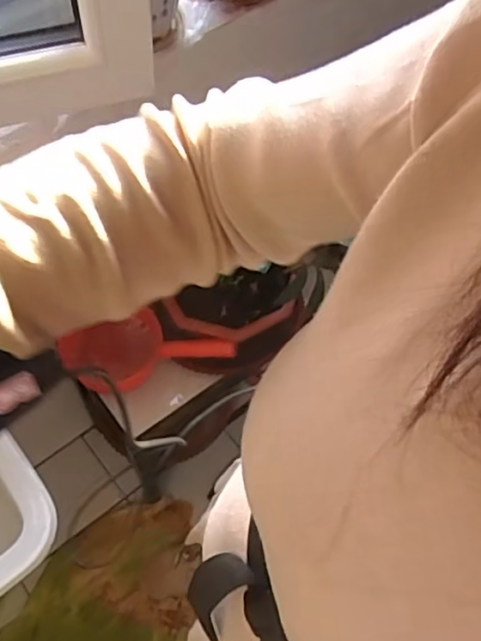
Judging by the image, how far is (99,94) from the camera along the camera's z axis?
684mm

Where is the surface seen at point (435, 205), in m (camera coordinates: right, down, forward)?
(0.069, -0.041, 0.222)

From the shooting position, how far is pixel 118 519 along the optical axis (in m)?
1.45

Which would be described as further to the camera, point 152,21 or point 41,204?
point 152,21

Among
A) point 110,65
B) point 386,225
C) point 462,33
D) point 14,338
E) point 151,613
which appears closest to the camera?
point 462,33

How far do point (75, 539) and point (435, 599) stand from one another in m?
1.33

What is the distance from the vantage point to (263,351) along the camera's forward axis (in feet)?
3.58

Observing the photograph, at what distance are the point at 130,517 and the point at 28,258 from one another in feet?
4.28

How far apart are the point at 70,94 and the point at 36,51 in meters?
0.06

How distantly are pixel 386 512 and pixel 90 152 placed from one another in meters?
0.22

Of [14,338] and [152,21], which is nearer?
[14,338]

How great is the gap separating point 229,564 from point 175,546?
3.560 feet

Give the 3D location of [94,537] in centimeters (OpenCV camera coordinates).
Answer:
(-35.7, 52.6, 141.7)

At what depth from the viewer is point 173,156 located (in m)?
0.31

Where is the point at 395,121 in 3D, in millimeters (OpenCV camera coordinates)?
(61, -79, 247)

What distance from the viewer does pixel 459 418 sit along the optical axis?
22.2cm

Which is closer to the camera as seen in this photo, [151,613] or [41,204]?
[41,204]

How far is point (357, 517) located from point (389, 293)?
0.312ft

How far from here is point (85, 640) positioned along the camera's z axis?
1.31 metres

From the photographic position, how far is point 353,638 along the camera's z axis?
0.26 m

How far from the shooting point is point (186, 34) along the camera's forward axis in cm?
81.2

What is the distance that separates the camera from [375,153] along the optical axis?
256mm

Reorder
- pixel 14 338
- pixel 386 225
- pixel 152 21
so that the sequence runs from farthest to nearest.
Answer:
pixel 152 21, pixel 14 338, pixel 386 225
